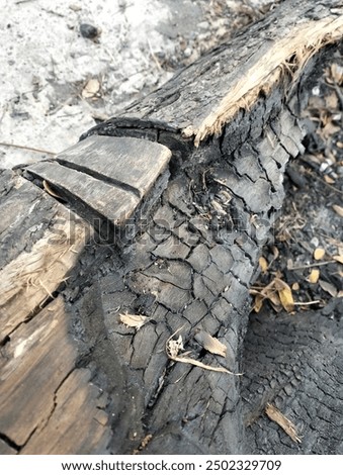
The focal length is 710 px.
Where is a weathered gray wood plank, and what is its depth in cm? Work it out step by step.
Position in the image: (105, 175)
Opposite edges: (29, 172), (165, 169)
Size in pixels = sqrt((165 - 29)^2 + (172 - 169)^2) = 136 px
True size ≈ 14.0 cm
Depth = focal length * true size / size in pixels = 710 * 14.0 / 136 = 73.1 cm
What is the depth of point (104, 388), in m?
0.658
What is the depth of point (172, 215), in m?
0.767
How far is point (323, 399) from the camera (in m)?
0.746
